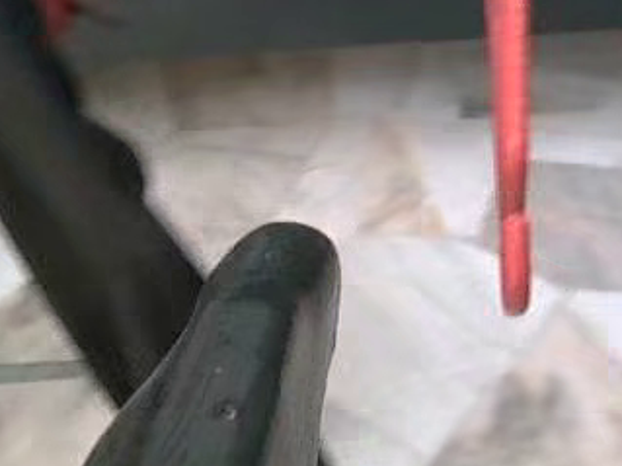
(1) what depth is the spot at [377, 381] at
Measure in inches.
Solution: 37.8
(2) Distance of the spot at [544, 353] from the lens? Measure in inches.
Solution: 37.1
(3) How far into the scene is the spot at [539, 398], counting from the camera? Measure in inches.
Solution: 35.6
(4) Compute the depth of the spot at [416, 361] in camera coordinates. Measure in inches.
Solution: 38.2
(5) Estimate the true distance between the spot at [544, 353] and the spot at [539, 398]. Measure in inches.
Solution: 2.4
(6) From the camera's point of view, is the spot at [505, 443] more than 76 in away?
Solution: No
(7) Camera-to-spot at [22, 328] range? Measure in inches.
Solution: 43.9
